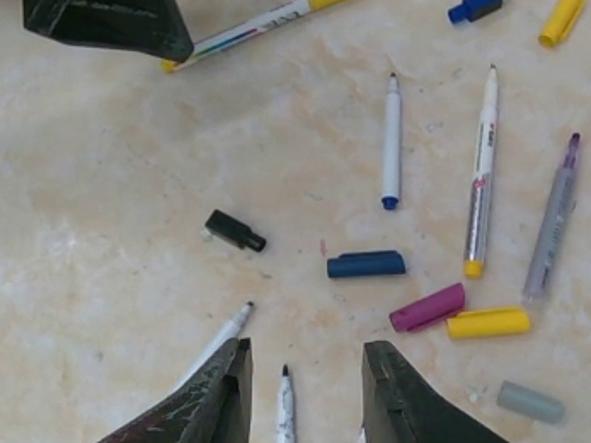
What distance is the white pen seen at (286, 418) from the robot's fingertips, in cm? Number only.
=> 20.2
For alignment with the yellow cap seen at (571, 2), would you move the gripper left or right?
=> right
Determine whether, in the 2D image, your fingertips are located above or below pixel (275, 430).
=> above
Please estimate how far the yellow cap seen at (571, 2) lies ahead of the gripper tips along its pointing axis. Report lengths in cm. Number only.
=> 29.6
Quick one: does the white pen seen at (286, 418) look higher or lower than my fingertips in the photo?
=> lower
